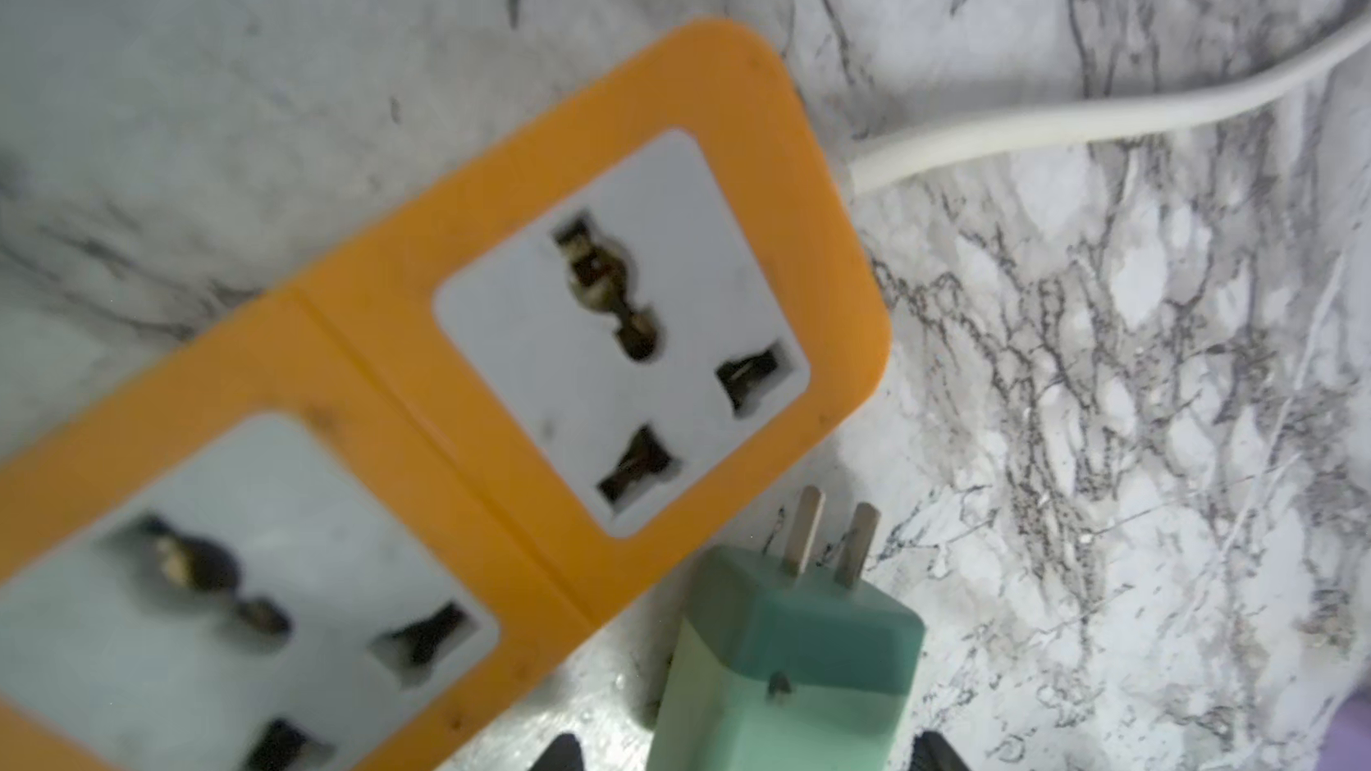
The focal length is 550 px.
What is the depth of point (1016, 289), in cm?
12.4
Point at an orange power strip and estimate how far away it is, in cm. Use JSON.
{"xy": [409, 424], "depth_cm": 5.6}
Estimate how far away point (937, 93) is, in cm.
10.4
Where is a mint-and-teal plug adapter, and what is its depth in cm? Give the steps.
Position in the image: (783, 715)
Opposite edges: (675, 654), (903, 712)
Size in pixels = sqrt((903 - 675)^2 + (712 - 654)^2) = 235 px
Actual size ≈ 4.3 cm
Depth = focal length * actual size / size in pixels = 550 * 4.3 / 235 = 10.1 cm
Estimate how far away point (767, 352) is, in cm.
7.6
